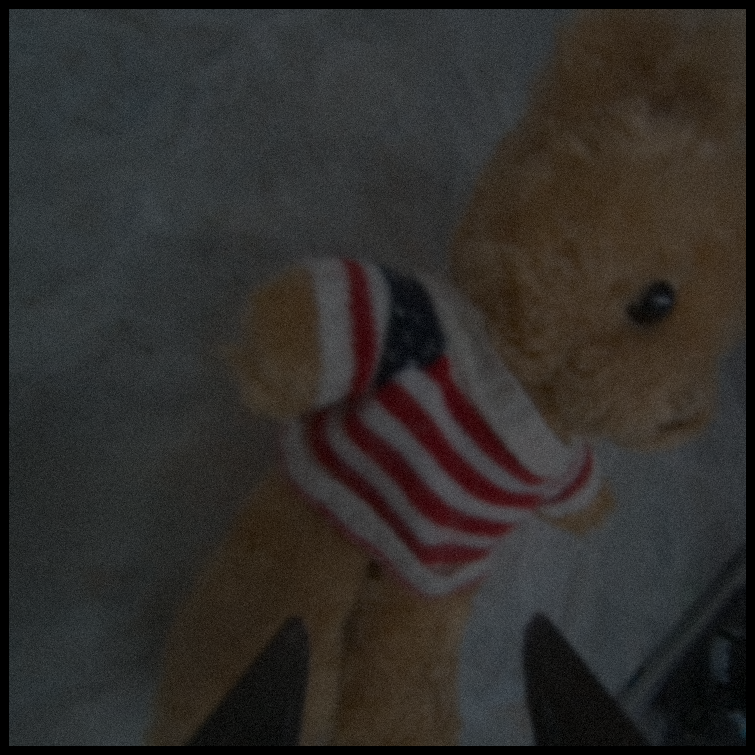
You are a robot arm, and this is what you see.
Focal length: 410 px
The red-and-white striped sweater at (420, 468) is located 4.9 cm from the end effector's fingertips.
